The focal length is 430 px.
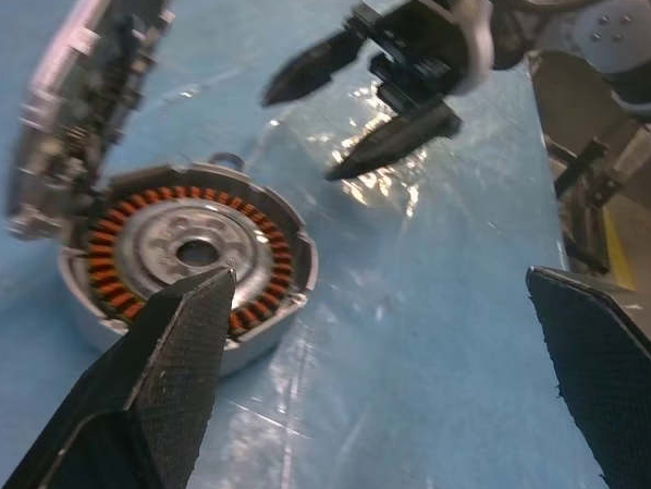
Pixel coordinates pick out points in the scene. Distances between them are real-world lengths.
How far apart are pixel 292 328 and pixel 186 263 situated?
5.8 centimetres

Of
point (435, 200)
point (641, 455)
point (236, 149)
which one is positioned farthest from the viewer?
point (435, 200)

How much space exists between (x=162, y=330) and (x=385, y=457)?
0.14m

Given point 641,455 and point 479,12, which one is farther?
point 479,12

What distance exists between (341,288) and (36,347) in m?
0.14

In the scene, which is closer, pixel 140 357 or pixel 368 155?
pixel 140 357

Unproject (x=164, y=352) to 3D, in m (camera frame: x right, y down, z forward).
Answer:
(-0.025, 0.017, 0.068)

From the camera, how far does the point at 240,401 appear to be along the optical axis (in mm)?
171

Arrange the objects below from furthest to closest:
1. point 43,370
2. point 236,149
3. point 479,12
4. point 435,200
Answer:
point 435,200 > point 236,149 > point 479,12 > point 43,370

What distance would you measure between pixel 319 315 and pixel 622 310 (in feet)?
0.50

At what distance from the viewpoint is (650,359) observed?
0.206 ft

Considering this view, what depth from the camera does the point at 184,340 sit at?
0.249 feet

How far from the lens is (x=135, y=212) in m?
0.18

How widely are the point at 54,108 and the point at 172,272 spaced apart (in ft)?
0.24

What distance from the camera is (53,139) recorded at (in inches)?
4.92

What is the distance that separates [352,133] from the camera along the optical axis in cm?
34.0

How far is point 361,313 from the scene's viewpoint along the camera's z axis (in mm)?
220

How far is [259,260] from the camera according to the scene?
0.18 metres

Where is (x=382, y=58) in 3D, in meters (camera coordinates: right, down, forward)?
(0.035, -0.113, 0.259)

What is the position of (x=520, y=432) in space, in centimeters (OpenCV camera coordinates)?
(9.2, 8.9, 20.0)

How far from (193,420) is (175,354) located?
0.050 feet

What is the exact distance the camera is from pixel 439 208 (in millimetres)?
306

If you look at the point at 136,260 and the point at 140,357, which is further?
the point at 136,260
